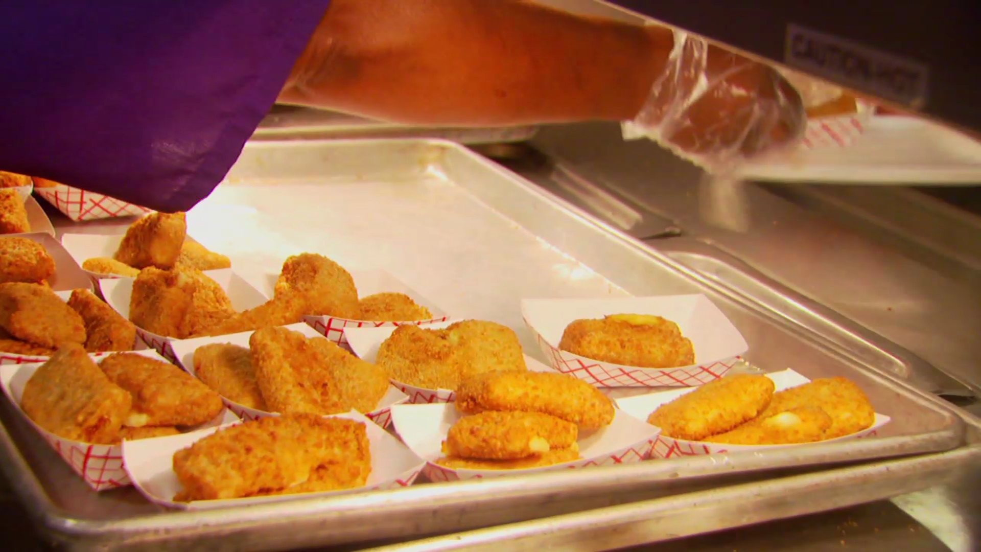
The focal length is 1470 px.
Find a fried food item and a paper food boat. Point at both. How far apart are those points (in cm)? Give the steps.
Fried food item: pixel (276, 458), depth ≈ 60.3 cm
Paper food boat: pixel (167, 484), depth ≈ 61.2 cm
Difference in the image plane ≈ 4.8 cm
Depth difference = 61.2 − 60.3 = 0.9 cm
Total distance = √(difference in the image plane² + depth difference²) = √(4.8² + 0.9²) = 4.9 cm
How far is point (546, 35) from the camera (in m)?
0.782
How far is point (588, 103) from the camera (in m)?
0.790
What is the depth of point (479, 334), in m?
0.756
